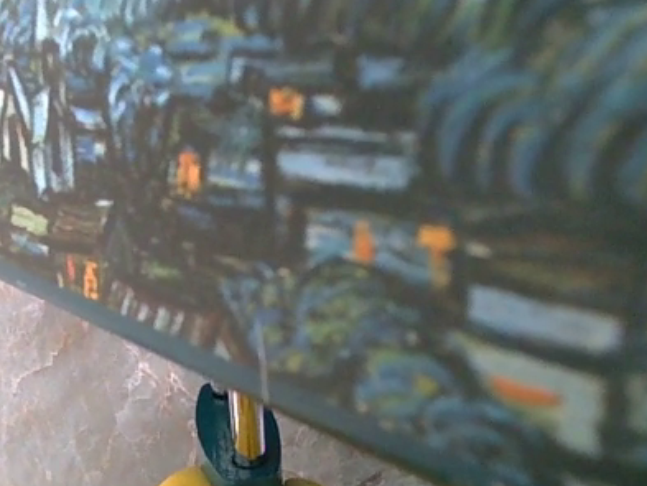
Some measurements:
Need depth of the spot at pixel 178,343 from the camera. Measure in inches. 2.5 inches from the camera.
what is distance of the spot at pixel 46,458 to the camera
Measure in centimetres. Approximately 26.5 centimetres.
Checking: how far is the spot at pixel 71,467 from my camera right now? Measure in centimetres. Roughly 24.8 centimetres from the viewpoint.
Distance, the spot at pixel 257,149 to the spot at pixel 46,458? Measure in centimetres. ~26.1 centimetres
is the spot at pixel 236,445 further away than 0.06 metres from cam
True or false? true
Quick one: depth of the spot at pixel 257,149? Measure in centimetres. The depth is 5.4 centimetres.
